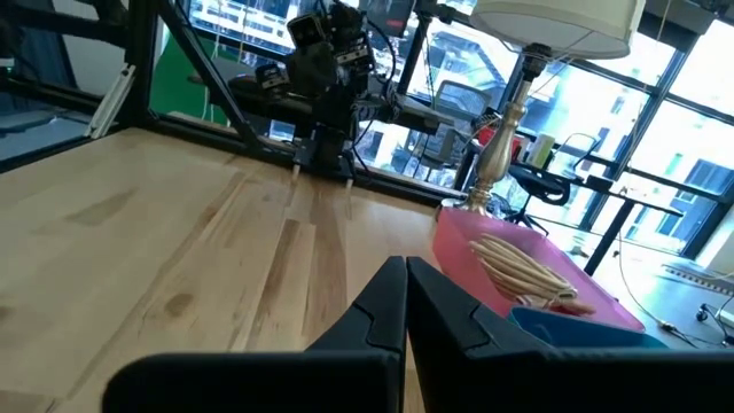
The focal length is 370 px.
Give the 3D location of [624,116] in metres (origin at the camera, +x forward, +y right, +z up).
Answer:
(3.721, 2.523, 0.914)

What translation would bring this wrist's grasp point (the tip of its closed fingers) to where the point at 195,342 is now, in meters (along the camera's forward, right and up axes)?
(0.181, -0.151, -0.088)

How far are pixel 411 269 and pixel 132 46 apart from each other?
738mm

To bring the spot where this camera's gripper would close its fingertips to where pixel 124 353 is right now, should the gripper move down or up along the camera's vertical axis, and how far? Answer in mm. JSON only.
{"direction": "down", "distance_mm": 86}

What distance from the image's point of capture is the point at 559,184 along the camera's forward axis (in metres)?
2.97

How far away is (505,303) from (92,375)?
34.1 cm

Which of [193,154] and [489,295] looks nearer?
[489,295]

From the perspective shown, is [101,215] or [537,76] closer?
[101,215]

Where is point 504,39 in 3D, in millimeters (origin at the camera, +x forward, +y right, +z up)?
(643, 225, 291)

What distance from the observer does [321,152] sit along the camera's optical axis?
736 millimetres

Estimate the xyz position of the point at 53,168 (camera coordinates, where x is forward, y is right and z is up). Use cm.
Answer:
(46.2, -40.4, 4.9)

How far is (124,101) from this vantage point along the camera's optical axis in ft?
2.15

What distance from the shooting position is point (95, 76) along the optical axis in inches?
110.97

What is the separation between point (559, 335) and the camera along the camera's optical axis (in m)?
0.38

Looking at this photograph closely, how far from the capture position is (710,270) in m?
4.19

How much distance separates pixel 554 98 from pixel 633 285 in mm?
1872

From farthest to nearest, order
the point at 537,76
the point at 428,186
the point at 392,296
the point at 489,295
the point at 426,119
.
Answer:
the point at 426,119, the point at 428,186, the point at 537,76, the point at 489,295, the point at 392,296

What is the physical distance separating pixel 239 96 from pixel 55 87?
15.71 inches

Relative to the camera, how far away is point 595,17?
492 millimetres

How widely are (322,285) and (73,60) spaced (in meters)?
3.43

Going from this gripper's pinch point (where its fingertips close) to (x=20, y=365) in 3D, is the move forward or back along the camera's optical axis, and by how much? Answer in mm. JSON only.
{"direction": "forward", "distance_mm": 124}

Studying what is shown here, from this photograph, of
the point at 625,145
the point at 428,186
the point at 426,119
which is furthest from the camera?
the point at 625,145

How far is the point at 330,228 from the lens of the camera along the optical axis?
552 mm

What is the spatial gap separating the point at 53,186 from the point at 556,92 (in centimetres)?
397.4

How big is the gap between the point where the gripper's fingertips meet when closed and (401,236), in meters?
0.50

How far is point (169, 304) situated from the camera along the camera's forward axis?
0.32m

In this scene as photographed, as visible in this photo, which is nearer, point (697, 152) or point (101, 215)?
point (101, 215)
